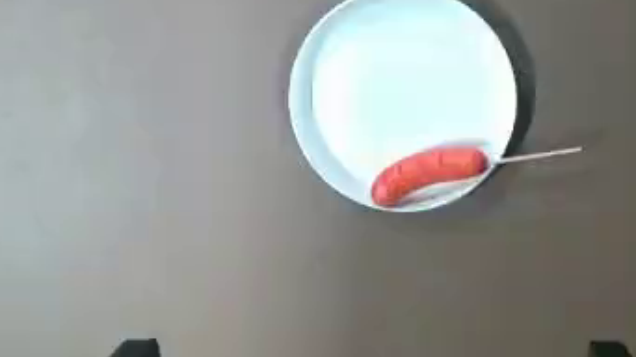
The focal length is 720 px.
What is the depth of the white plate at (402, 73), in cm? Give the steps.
Physical size ≈ 18.3 cm
Edges: (294, 129), (502, 48)
Size in pixels = √((502 - 294)² + (129 - 48)²) = 223 px
Depth = focal length · physical size / size in pixels = 720 · 18.3 / 223 = 59.1 cm
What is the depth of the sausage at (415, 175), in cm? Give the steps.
Physical size ≈ 9.3 cm
Edges: (373, 191), (481, 151)
Size in pixels = √((481 - 373)² + (191 - 151)²) = 115 px
Depth = focal length · physical size / size in pixels = 720 · 9.3 / 115 = 58.2 cm
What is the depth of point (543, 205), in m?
0.607
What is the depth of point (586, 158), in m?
0.601
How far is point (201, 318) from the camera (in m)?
0.633
